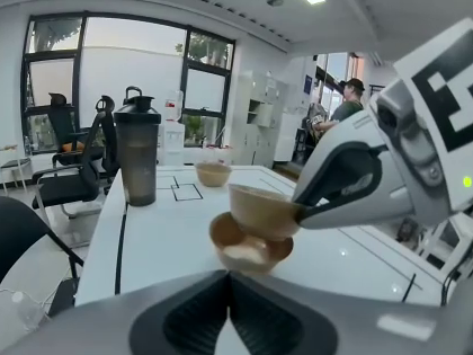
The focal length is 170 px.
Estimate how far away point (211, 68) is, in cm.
270.8
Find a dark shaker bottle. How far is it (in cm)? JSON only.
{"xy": [139, 161], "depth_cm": 30.1}
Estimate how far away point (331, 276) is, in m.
0.220
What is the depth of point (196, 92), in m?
2.802
